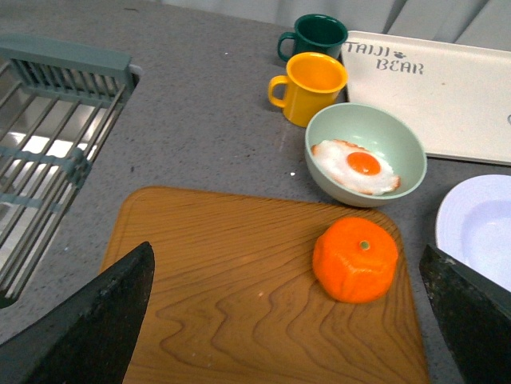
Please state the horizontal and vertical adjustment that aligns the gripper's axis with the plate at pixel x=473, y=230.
0.235 m right / 0.143 m down
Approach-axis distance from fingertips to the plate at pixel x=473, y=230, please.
0.209 m
